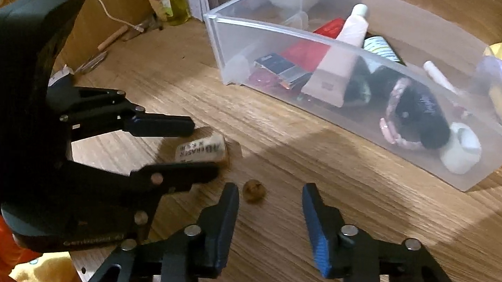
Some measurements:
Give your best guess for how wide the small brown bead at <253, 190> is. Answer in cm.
1.6 centimetres
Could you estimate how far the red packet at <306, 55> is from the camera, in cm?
13.2 centimetres
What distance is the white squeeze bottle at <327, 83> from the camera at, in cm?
14.1 centimetres
